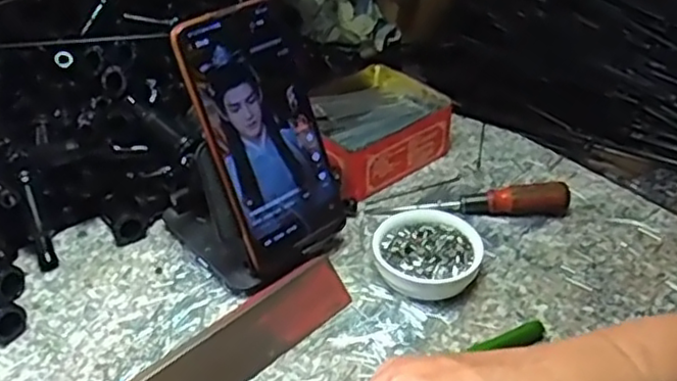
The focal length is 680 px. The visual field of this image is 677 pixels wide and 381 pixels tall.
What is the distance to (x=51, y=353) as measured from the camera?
0.424 meters

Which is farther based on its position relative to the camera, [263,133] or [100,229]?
[100,229]

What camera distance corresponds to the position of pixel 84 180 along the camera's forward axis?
19.57 inches

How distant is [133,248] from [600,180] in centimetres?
37.7

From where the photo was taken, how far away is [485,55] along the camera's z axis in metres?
0.713

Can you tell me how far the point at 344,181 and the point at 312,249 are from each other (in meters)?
0.084

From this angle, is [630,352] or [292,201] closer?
[630,352]

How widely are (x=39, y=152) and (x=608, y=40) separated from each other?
0.519 meters

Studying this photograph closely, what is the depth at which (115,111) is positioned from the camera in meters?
0.511

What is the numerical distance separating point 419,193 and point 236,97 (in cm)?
19.1

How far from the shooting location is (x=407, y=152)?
1.848 feet

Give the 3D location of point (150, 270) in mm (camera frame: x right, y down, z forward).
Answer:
(-132, 56, 484)

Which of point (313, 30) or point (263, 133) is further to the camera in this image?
point (313, 30)

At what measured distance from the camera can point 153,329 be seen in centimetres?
43.9

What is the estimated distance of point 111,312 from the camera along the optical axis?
452mm

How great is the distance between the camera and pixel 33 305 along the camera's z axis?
458 millimetres

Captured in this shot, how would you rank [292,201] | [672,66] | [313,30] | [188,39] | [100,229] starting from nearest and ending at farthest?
[188,39] → [292,201] → [100,229] → [672,66] → [313,30]

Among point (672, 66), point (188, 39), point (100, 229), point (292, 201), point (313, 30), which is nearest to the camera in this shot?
point (188, 39)

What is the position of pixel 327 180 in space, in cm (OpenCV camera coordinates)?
(-0.8, -0.7, 47.3)

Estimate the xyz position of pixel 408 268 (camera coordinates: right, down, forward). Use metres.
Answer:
(0.048, 0.053, 0.463)

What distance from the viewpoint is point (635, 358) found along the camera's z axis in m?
0.242

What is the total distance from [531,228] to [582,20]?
0.284 meters

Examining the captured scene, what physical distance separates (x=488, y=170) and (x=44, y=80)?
1.227ft
